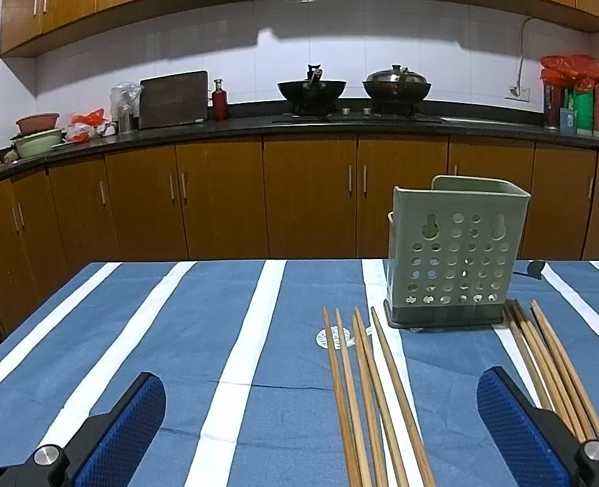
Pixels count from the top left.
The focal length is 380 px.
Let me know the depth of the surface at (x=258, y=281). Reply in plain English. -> From where the picture was taken, the surface at (x=258, y=281) is about 471 mm away.
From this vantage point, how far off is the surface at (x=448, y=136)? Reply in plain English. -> From where the picture was taken, the surface at (x=448, y=136) is about 1412 mm away.
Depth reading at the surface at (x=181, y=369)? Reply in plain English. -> From where the picture was taken, the surface at (x=181, y=369) is about 316 mm away.
